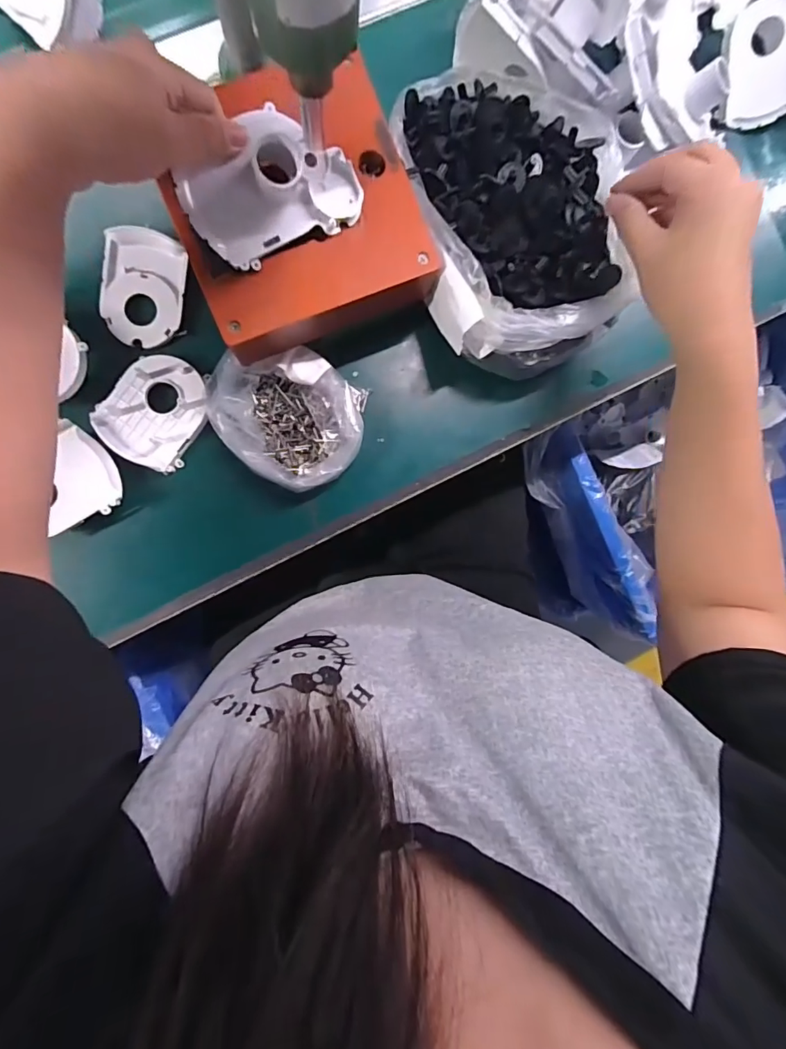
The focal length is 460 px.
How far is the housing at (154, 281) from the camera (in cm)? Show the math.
Endpoints: (142, 226), (142, 349)
Actual size: about 9.1 cm
Size in the image = 349 - 226 = 123 px
Depth = focal length * actual size / size in the image = 460 * 9.1 / 123 = 34.0 cm
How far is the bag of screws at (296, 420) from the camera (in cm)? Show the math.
Endpoints: (208, 420), (363, 420)
Actual size: about 11.9 cm
Size in the image = 363 - 208 = 155 px
Depth = focal length * actual size / size in the image = 460 * 11.9 / 155 = 35.3 cm
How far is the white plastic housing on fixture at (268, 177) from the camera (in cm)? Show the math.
Endpoints: (190, 224), (341, 149)
Actual size: about 10.1 cm
Size in the image = sqrt((341 - 190)^2 + (224 - 149)^2) = 169 px
Depth = focal length * actual size / size in the image = 460 * 10.1 / 169 = 27.5 cm
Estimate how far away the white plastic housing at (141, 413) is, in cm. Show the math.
Endpoints: (194, 368), (120, 456)
Actual size: about 8.7 cm
Size in the image = sqrt((194 - 120)^2 + (456 - 368)^2) = 115 px
Depth = focal length * actual size / size in the image = 460 * 8.7 / 115 = 34.8 cm
